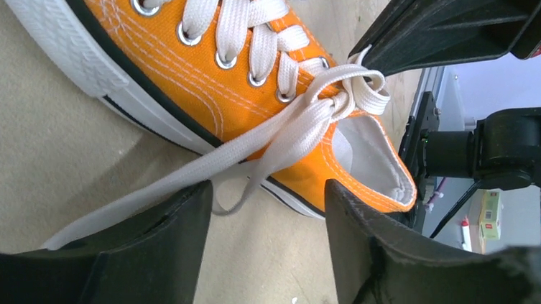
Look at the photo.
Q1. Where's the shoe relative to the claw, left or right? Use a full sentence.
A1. With the gripper as reference, the shoe sits to the left.

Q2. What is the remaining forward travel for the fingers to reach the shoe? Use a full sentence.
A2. The fingertips would come level with the shoe after a forward move of 1.7 centimeters.

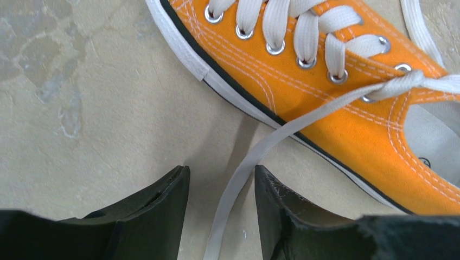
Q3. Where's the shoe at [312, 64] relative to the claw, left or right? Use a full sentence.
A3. With the gripper as reference, the shoe at [312, 64] sits to the right.

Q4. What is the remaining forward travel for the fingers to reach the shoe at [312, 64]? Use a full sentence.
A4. The fingertips would come level with the shoe at [312, 64] after a forward move of 2.1 centimeters.

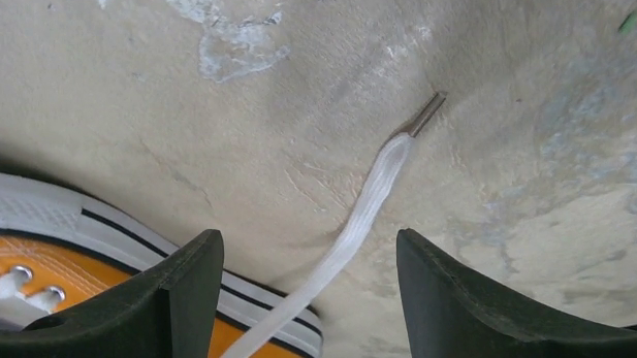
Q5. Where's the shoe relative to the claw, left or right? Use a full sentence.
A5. With the gripper as reference, the shoe sits to the left.

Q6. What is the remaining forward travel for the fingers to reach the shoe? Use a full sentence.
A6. The fingertips would come level with the shoe after a forward move of 3.0 centimeters.

